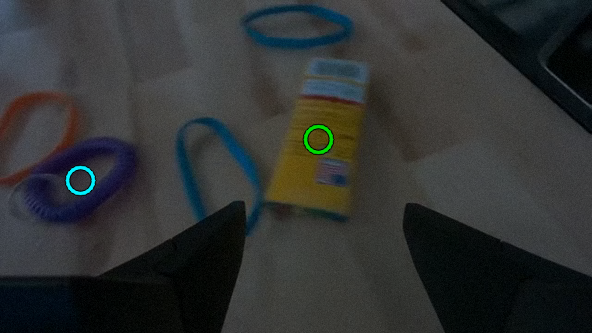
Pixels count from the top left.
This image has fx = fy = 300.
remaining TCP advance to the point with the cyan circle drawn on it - 5 centimetres
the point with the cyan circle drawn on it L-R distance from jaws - 13 centimetres to the left
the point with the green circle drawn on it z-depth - 14 centimetres
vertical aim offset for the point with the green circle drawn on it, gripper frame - 2 centimetres up
